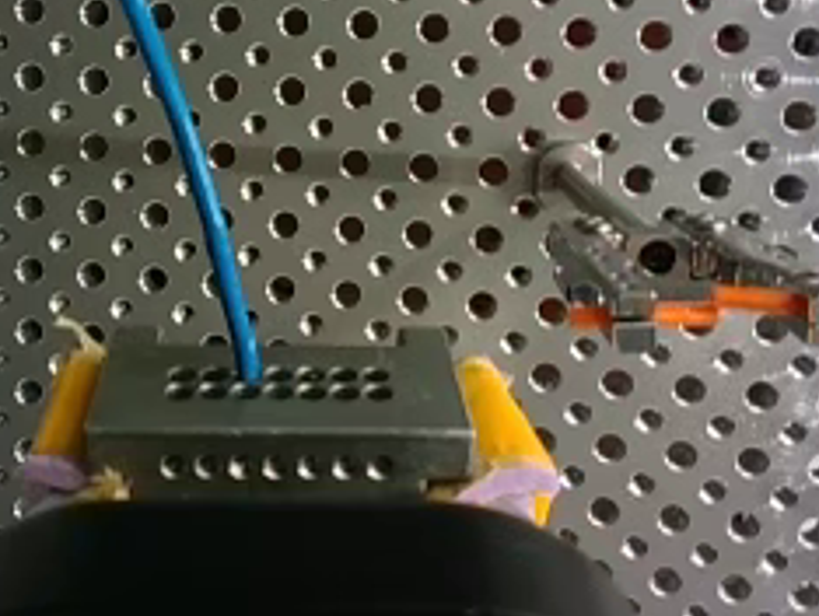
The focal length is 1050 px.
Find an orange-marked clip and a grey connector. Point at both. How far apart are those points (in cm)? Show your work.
Orange-marked clip: pixel (757, 299), depth ≈ 14.5 cm
Grey connector: pixel (274, 400), depth ≈ 11.7 cm
Gap across the image ≈ 6.7 cm
Depth gap = 14.5 - 11.7 = 2.8 cm
Distance = √(gap across the image² + depth gap²) = √(6.7² + 2.8²) = 7.3 cm
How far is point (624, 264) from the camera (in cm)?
15.8
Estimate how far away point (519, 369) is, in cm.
31.4
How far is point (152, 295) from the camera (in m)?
0.33
